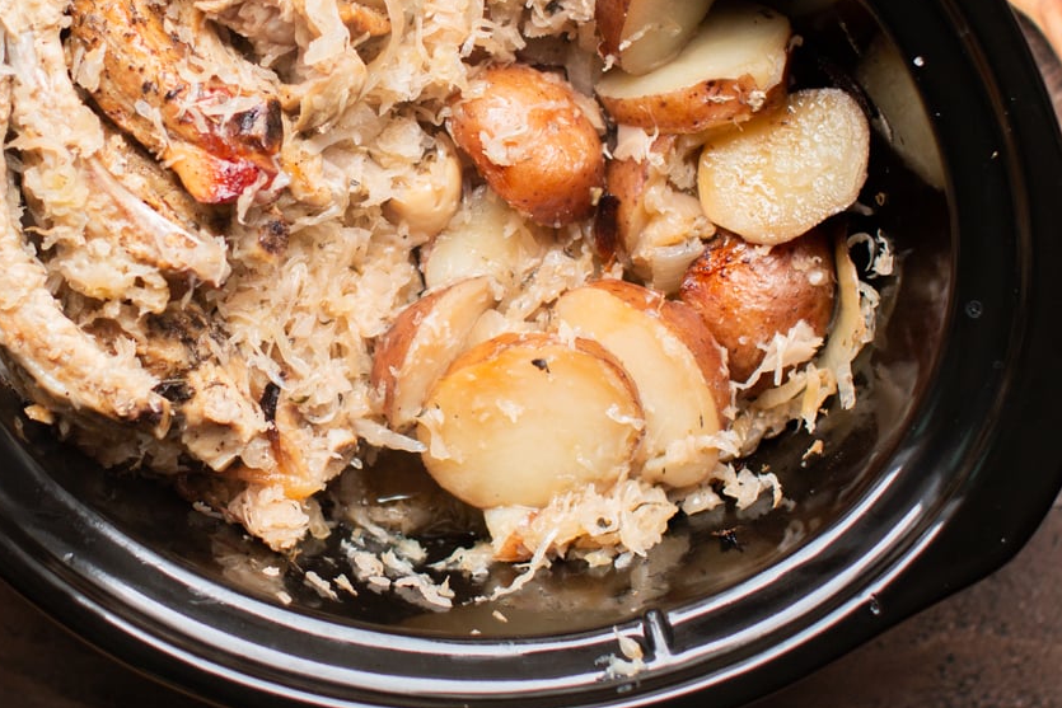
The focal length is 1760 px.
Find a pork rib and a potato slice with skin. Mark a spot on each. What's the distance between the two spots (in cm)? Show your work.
Pork rib: pixel (74, 144), depth ≈ 49.1 cm
Potato slice with skin: pixel (531, 422), depth ≈ 51.6 cm
Offset across the image ≈ 15.2 cm
Depth offset = 51.6 - 49.1 = 2.5 cm
Total distance = √(offset across the image² + depth offset²) = √(15.2² + 2.5²) = 15.4 cm
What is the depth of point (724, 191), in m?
0.529
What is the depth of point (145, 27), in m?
0.492
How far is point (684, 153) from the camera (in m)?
0.533
